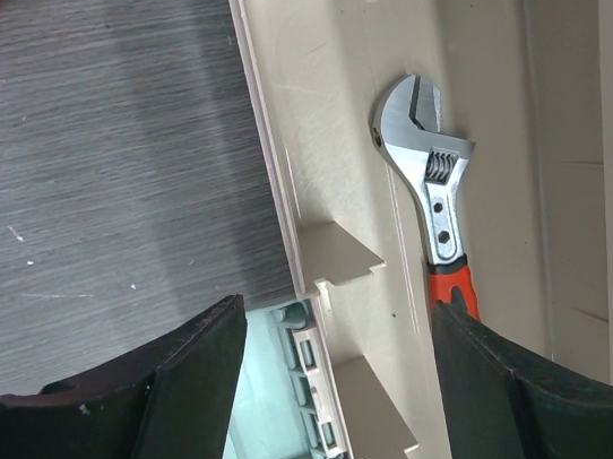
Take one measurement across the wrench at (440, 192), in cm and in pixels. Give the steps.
Physical size ≈ 16.1 cm
Edges: (402, 79), (476, 298)
Apparent size = √((476 − 402)² + (298 − 79)²) = 231 px
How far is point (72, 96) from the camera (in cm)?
23.6
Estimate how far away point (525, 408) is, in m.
0.074
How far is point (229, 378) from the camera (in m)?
0.127
